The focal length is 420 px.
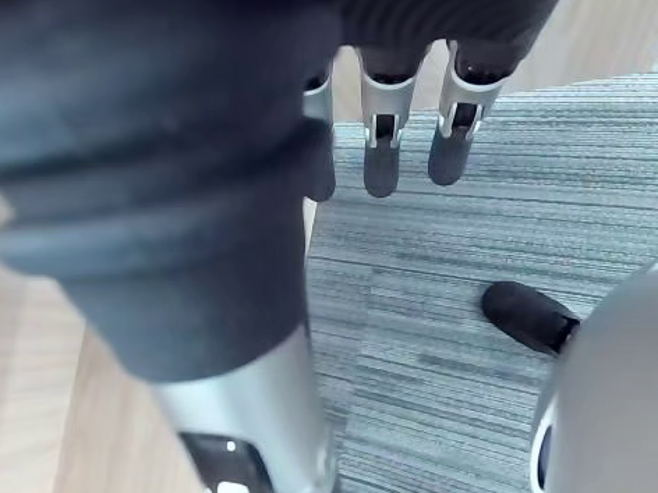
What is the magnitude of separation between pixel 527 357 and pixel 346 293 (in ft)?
0.883

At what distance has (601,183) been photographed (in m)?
0.558

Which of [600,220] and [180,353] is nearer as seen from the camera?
[180,353]

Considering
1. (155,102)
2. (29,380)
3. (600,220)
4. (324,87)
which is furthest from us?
(29,380)

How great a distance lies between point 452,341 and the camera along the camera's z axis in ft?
1.918

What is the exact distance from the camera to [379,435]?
0.595 meters

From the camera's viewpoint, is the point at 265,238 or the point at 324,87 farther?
the point at 324,87

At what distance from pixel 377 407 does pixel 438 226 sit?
280mm

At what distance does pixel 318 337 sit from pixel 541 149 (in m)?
0.416

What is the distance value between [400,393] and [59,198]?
2.010ft

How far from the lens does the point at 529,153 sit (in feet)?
1.962

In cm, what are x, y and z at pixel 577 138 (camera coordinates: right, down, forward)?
(33.0, -14.2, 58.0)

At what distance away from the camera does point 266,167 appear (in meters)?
0.041

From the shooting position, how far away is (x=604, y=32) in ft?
1.527

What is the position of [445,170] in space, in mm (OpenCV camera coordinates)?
(51, -33, 192)

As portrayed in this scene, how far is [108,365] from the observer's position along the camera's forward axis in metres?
0.700

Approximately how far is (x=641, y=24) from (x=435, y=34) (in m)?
0.523

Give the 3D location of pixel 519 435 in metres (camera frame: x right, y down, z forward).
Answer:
(0.248, 0.246, 0.531)

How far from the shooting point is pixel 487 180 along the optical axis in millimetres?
611

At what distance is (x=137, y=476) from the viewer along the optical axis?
64.0cm

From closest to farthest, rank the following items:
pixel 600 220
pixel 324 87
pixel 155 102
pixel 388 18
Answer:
pixel 155 102, pixel 388 18, pixel 324 87, pixel 600 220

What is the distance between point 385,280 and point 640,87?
1.352 ft

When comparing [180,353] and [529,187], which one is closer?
[180,353]
